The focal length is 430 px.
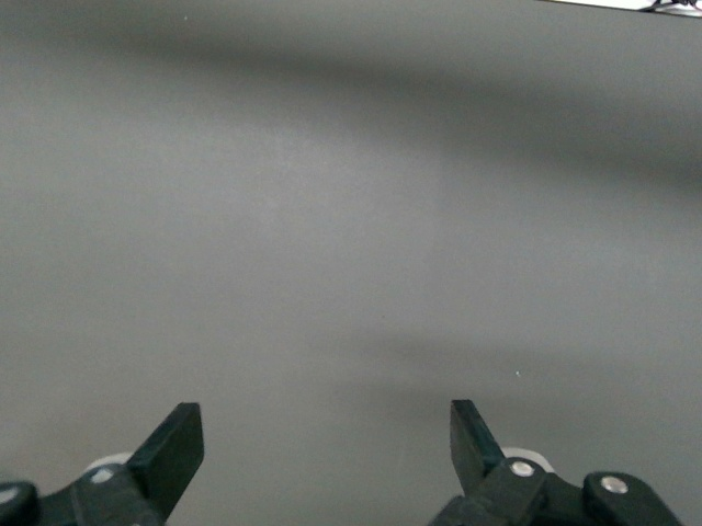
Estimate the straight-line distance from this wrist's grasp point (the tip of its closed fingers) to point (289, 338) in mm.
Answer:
406

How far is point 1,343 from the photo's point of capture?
22.60 inches

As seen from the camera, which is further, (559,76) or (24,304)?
(24,304)

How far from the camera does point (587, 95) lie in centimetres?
53.0

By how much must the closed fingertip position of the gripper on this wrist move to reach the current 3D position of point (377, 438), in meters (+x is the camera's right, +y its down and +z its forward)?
(0.042, 0.167, 0.403)

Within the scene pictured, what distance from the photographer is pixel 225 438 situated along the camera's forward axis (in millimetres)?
574

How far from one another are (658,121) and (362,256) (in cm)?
41.0

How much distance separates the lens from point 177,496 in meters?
0.129

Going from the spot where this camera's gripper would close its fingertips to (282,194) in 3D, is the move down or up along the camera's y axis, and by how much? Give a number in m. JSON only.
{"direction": "up", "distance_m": 0.157}

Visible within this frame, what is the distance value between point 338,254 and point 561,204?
0.292 metres

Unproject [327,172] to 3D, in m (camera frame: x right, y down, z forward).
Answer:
(-0.035, -0.122, 0.546)

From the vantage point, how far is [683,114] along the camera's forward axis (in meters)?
0.528

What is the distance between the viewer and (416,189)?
21.43 inches

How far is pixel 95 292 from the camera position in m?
0.565

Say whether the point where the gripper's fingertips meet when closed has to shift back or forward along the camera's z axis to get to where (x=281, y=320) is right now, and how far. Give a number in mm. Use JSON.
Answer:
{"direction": "forward", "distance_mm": 396}

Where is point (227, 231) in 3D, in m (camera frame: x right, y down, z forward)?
(-0.166, -0.047, 0.555)

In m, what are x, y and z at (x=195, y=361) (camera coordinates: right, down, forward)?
(-0.212, 0.125, 0.567)

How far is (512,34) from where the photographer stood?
0.528 m

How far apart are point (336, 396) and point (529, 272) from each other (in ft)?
0.984

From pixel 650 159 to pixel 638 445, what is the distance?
0.374 metres

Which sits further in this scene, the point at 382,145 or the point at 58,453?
the point at 58,453

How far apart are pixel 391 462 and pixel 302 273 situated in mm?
281

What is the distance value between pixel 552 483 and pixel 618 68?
593mm

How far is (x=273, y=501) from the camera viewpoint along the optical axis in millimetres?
578

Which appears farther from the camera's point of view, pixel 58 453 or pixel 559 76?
pixel 58 453
